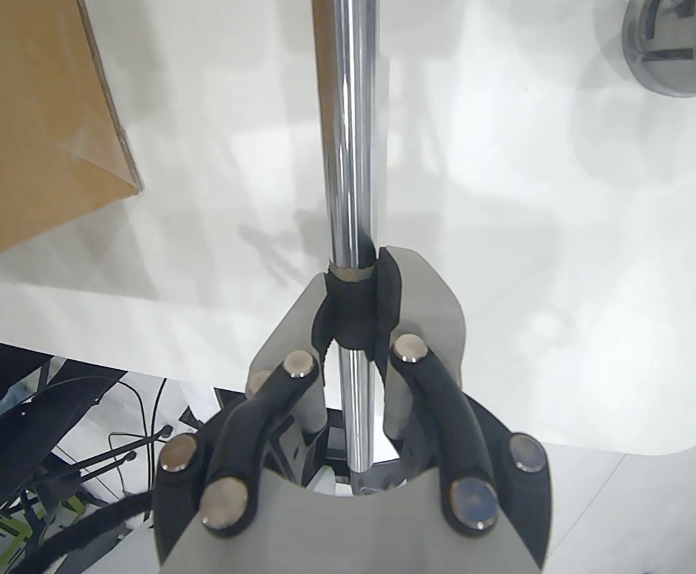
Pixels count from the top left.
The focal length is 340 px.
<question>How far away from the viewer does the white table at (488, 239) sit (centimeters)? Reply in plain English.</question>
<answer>The depth of the white table at (488, 239) is 15 centimeters.</answer>
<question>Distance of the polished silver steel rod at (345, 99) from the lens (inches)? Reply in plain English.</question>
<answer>The camera is separated from the polished silver steel rod at (345, 99) by 3 inches.</answer>
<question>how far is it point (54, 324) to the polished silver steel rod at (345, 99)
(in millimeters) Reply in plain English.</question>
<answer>Taking depth into account, point (54, 324) and the polished silver steel rod at (345, 99) are 319 millimeters apart.</answer>
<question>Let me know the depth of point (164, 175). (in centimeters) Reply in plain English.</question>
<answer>Along the camera's viewing axis, point (164, 175) is 18 centimeters out.</answer>
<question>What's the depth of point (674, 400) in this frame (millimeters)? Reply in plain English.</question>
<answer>The range from the camera to point (674, 400) is 173 millimeters.</answer>
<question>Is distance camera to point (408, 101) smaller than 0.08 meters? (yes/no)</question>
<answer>no</answer>
